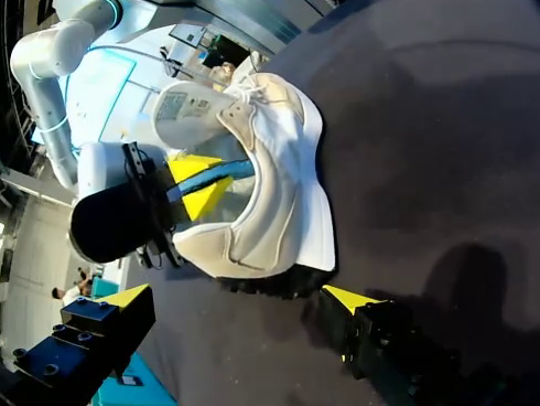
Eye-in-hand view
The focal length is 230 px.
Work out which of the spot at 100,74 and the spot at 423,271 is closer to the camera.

The spot at 423,271

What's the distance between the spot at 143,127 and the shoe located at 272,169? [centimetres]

356.2 centimetres

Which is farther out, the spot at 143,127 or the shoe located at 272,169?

The spot at 143,127

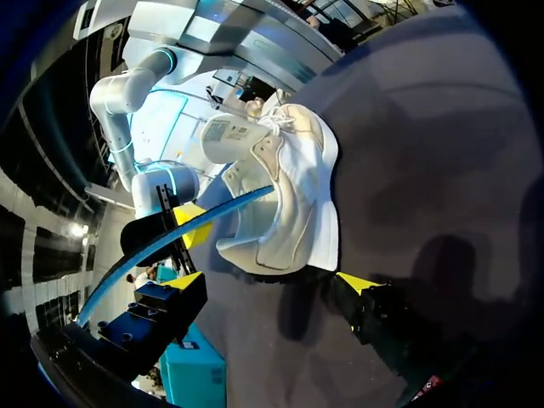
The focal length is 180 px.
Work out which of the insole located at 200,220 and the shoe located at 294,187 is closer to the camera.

The insole

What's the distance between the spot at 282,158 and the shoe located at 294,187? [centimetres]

3.3 centimetres

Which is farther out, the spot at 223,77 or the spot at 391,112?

The spot at 223,77

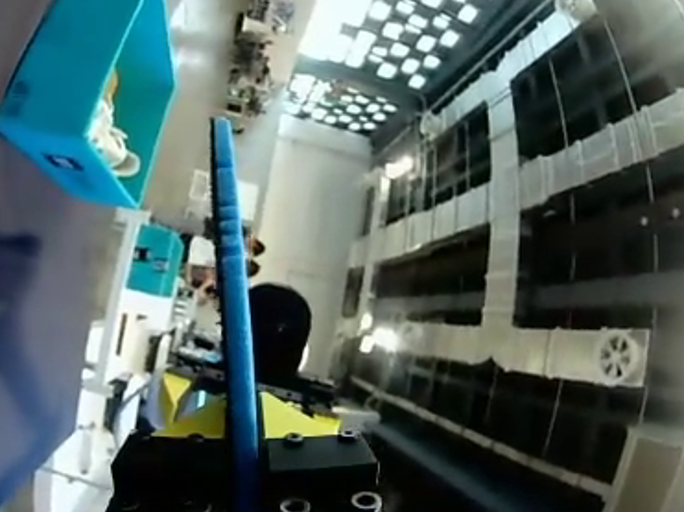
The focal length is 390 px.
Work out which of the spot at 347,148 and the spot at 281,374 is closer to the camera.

The spot at 281,374

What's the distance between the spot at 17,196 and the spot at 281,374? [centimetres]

45.6 centimetres

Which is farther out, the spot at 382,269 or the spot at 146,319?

The spot at 382,269

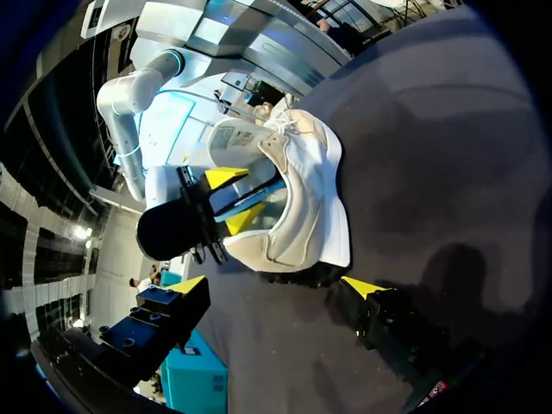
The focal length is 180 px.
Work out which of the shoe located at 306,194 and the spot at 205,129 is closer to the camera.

The shoe located at 306,194

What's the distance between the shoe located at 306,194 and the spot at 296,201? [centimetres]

1.6 centimetres

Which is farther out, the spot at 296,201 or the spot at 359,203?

The spot at 359,203

